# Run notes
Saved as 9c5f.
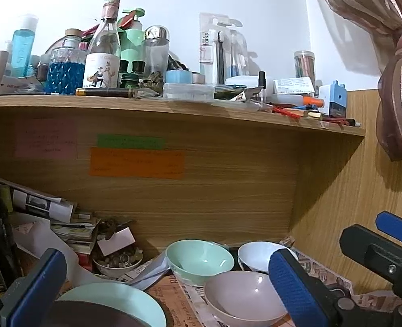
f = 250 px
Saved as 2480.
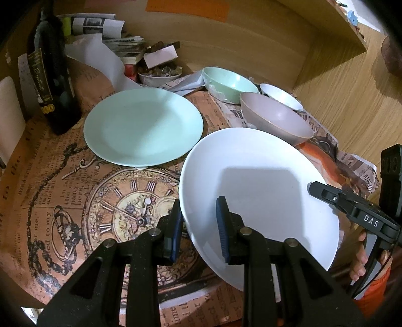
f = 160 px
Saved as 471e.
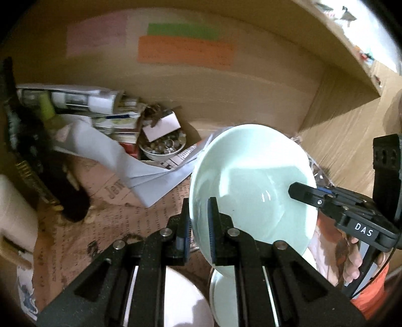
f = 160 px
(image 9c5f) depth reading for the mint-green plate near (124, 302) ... 38.7 centimetres
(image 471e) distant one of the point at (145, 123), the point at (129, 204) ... the point at (145, 123)
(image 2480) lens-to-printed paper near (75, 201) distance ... 12.8 centimetres
